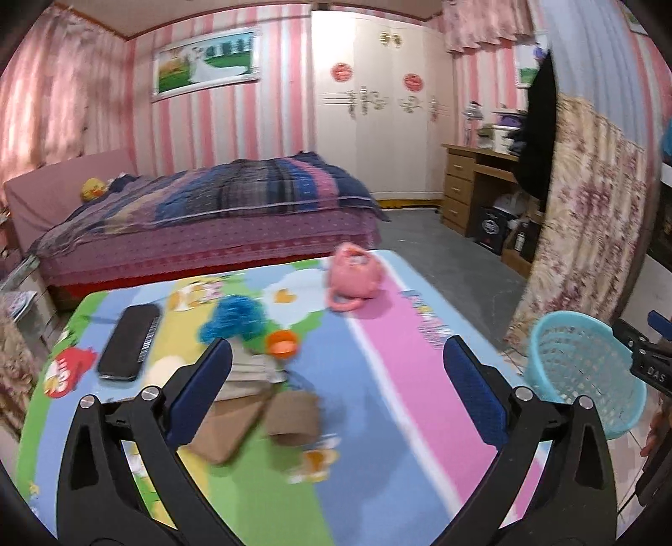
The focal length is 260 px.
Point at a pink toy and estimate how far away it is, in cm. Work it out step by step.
Position in the image: (355, 271)
Endpoints: (348, 311), (361, 247)
Apparent size = sqrt((361 - 348)^2 + (311 - 247)^2) = 65 px
Real size ≈ 9.6 cm
Distance from the camera = focal length * real size / apparent size = 260 * 9.6 / 65 = 38.4 cm
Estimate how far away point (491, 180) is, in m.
1.719
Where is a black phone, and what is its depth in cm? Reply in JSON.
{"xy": [129, 342], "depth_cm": 27.4}
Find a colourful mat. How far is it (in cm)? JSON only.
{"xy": [377, 421], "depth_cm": 22.0}
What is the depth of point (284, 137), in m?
2.644
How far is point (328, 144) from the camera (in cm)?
222.5
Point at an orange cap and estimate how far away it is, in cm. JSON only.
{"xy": [282, 342], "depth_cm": 31.4}
